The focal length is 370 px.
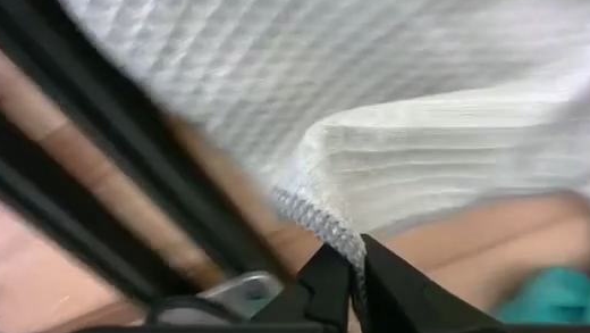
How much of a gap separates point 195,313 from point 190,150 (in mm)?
77

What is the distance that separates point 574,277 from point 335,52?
0.626ft

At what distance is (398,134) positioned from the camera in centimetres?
14.5

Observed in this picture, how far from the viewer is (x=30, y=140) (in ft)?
0.528

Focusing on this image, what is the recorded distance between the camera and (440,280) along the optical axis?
21.0cm

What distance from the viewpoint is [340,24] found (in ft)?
0.424

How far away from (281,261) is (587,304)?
17.2 centimetres

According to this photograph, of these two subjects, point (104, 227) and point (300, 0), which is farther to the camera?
point (104, 227)

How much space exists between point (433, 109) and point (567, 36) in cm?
5.4

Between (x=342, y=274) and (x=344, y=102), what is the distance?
3.43 inches

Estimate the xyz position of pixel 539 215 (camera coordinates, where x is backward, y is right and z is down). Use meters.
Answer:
(-0.185, 0.130, 0.026)

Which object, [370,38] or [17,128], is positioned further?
[17,128]

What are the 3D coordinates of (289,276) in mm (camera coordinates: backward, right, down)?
(-198, -3, 60)

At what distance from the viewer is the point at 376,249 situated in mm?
89

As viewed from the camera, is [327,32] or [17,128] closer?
[327,32]

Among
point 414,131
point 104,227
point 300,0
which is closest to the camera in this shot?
point 300,0

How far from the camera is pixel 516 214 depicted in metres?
0.185

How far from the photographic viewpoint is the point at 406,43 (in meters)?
0.132

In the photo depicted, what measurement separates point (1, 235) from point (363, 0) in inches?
8.19

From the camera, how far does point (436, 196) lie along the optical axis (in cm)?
16.6

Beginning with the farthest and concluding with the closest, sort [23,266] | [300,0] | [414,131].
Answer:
1. [23,266]
2. [414,131]
3. [300,0]

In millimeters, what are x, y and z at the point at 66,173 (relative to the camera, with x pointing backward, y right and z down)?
(-168, -101, 3)

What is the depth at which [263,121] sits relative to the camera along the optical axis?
0.151 m
